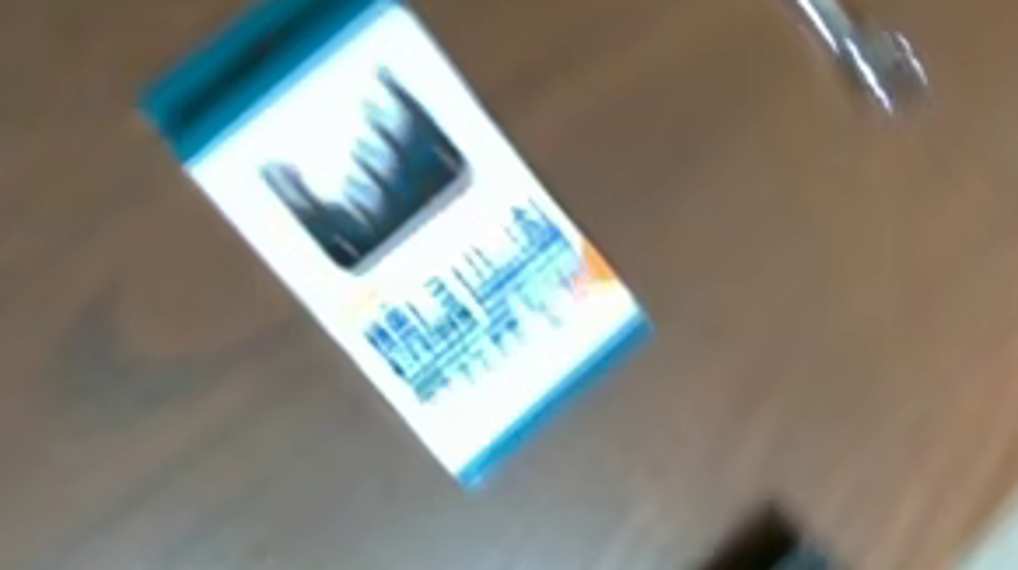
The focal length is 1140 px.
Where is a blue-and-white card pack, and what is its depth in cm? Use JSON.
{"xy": [344, 152], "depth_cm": 32.2}
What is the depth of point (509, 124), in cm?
35.3
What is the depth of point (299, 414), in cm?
34.7
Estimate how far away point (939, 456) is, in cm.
39.3
